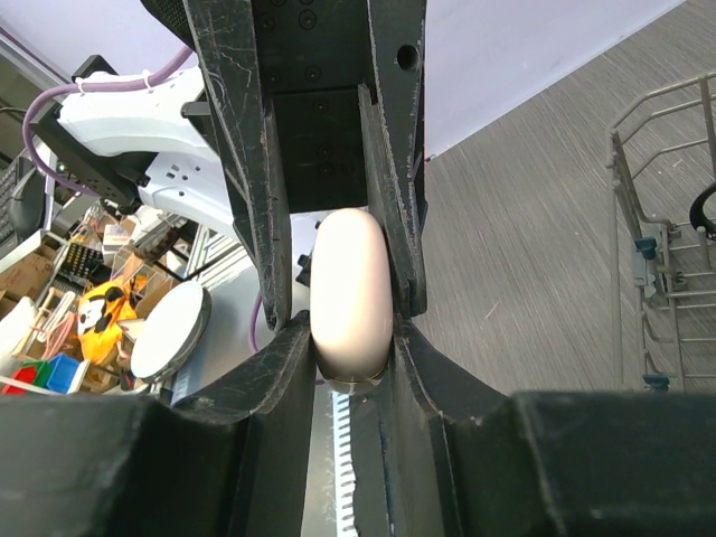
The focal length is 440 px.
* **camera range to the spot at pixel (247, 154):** 13.1 centimetres
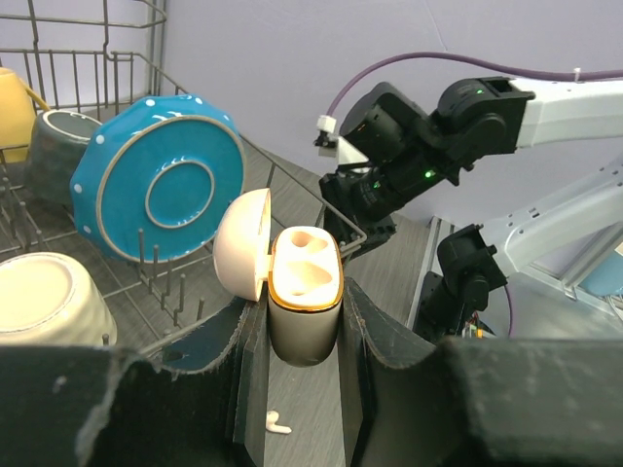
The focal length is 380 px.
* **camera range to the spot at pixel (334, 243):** 13.5 centimetres
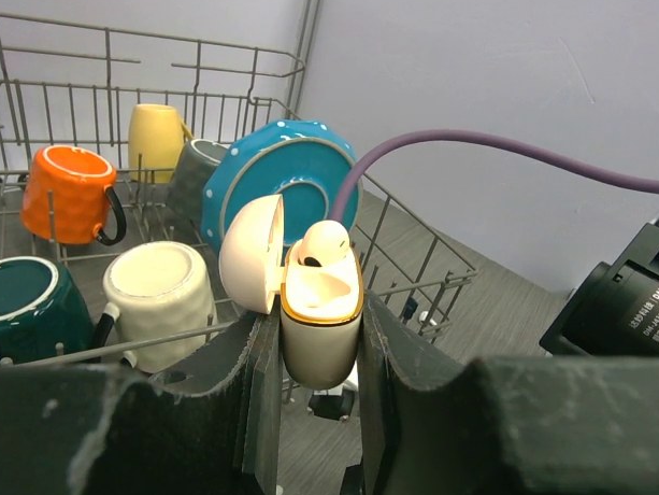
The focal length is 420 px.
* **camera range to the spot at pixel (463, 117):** 79.5 centimetres
